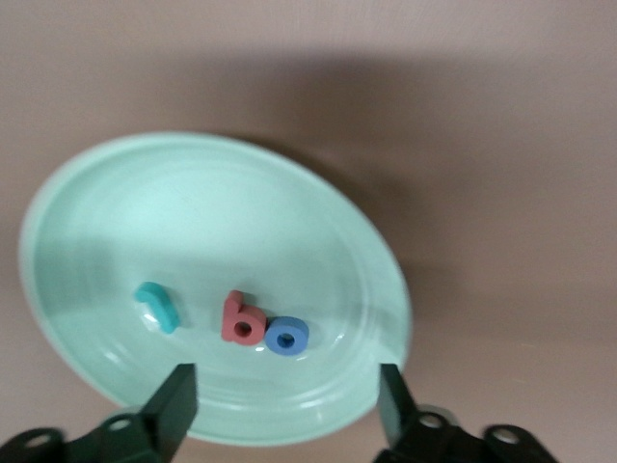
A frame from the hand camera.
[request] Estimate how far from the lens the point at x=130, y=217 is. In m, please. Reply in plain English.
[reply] Looking through the camera, the point at x=130, y=217 is about 0.184 m away.
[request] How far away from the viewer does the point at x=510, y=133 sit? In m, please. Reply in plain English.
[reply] The camera is separated from the point at x=510, y=133 by 0.154 m.
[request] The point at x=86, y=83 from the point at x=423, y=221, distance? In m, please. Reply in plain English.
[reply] The direct distance between the point at x=86, y=83 and the point at x=423, y=221 works out to 0.163 m.
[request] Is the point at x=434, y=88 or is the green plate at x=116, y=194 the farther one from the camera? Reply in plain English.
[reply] Between the point at x=434, y=88 and the green plate at x=116, y=194, the one lying at greater depth is the green plate at x=116, y=194.
